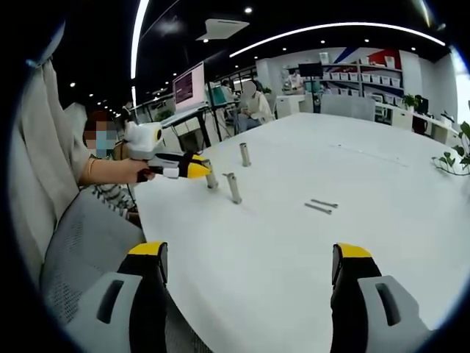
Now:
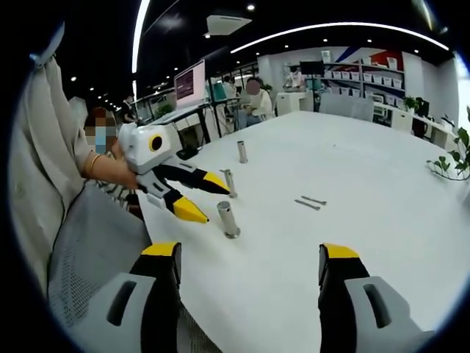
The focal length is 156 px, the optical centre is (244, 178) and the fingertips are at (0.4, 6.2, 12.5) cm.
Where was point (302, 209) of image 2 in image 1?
[313, 212]
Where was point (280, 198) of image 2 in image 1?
[288, 202]
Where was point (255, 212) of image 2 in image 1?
[262, 218]
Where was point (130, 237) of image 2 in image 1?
[127, 246]
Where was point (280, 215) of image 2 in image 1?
[289, 220]
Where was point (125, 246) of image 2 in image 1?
[121, 256]
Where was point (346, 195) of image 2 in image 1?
[356, 196]
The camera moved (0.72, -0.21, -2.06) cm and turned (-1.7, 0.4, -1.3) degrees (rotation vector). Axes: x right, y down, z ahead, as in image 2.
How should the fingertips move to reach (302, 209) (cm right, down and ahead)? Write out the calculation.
In image 1: (313, 212)
Lens distortion: small
With the camera's turn undone = (313, 212) rotated by (1.7, -0.4, 1.3) degrees = (311, 209)
Shift in x = 311 - 302 = 9 px, too small to triangulate
Depth ≈ 26.8 cm
Right of the camera ≈ 10.8 cm
Down from the camera ≈ 5.7 cm
From the fingertips = (right, down, depth) - fingertips = (10.8, 5.7, 26.8) - (0.4, 6.2, 12.5) = (10.4, -0.5, 14.3) cm
Between the fingers? no
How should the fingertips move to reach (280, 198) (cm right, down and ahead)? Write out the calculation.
In image 1: (288, 202)
Lens distortion: small
With the camera's turn undone = (288, 202) rotated by (1.7, -0.4, 1.3) degrees = (286, 198)
Shift in x = 286 - 280 = 6 px, too small to triangulate
Depth ≈ 30.3 cm
Right of the camera ≈ 7.3 cm
Down from the camera ≈ 4.1 cm
From the fingertips = (right, down, depth) - fingertips = (7.3, 4.1, 30.3) - (0.4, 6.2, 12.5) = (6.9, -2.1, 17.8) cm
Between the fingers? no
